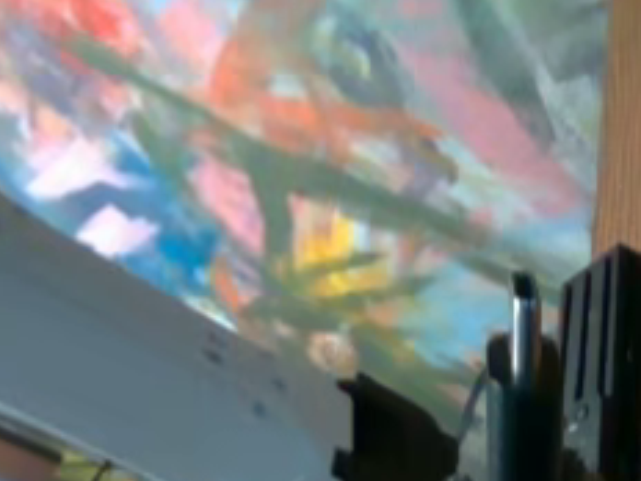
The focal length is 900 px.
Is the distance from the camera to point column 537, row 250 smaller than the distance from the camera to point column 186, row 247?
Yes.

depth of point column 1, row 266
~32 centimetres.

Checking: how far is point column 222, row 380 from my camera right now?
~35 centimetres.

